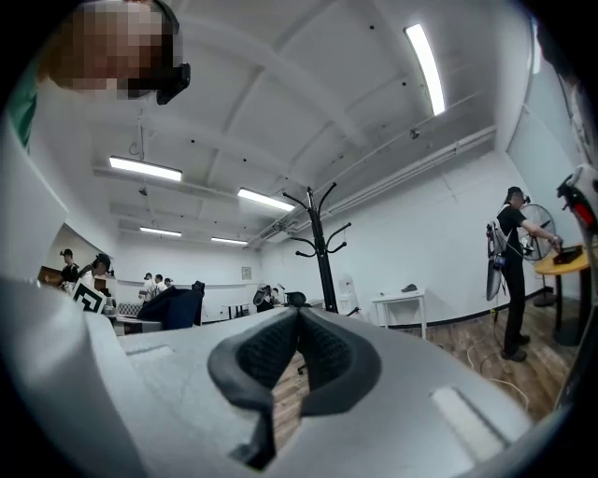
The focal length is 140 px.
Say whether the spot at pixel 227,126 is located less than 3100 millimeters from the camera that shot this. yes
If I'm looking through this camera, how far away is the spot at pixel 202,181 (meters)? 2.920 meters
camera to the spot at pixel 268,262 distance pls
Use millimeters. 5874 millimeters
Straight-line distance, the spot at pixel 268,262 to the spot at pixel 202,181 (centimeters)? 399.3 centimeters
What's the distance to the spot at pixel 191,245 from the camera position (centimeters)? 448.8 centimeters
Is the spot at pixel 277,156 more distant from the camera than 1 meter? yes
